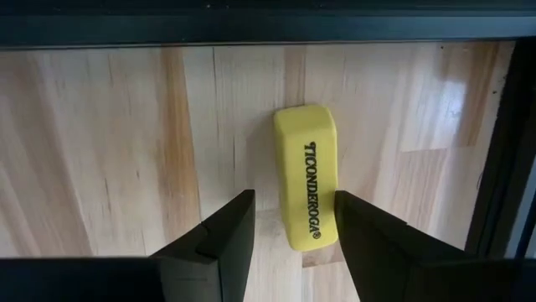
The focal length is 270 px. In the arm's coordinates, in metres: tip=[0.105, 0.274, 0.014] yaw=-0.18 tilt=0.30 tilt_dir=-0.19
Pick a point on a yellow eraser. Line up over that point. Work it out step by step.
Yellow eraser: at (306, 179)
Spot straight below the gripper: (295, 200)
Offset right in the picture ~ 0.003 m
Offset up in the picture ~ 0.010 m
Picture right, in the arm's axes = (cos(yaw), sin(yaw)) = (cos(-0.18), sin(-0.18)) = (0.984, -0.179)
Picture up, in the arm's axes = (-sin(yaw), cos(yaw)) = (0.179, 0.984)
Move = offset right * picture right + offset up * picture up = 0.003 * (0.984, -0.179) + 0.010 * (0.179, 0.984) = (0.005, 0.009) m
Goal = tip + move = (0.105, 0.274) + (0.005, 0.009) = (0.110, 0.283) m
Distance to move = sqrt(0.005**2 + 0.009**2) = 0.010 m
Already lined up (within 0.02 m)? 0.010 < 0.02, so yes
